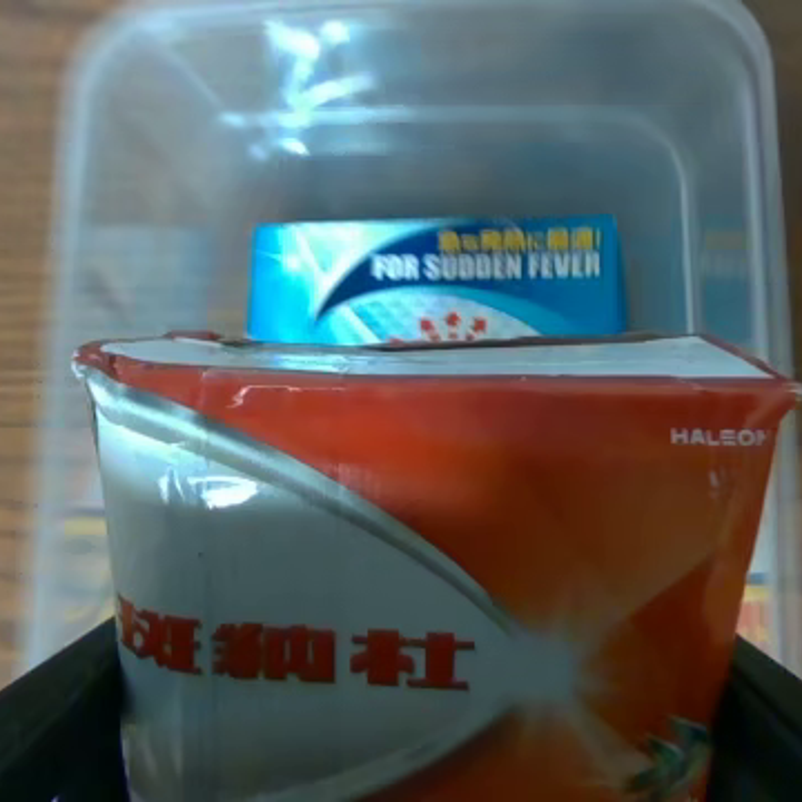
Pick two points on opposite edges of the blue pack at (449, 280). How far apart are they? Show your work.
Physical span ~ 10.2 cm
Opposite edges: (251, 285), (619, 276)
Span in pixels = sqrt((619 - 251)**2 + (285 - 276)**2) = 368 px
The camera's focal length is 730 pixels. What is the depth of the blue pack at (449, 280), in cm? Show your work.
Depth = focal length * physical span / span in pixels = 730 * 10.2 / 368 = 20.2 cm
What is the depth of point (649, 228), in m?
0.226
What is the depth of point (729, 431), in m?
0.066
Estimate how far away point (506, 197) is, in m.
0.232
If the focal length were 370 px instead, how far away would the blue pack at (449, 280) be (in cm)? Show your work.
Depth = focal length * physical span / span in pixels = 370 * 10.2 / 368 = 10.3 cm
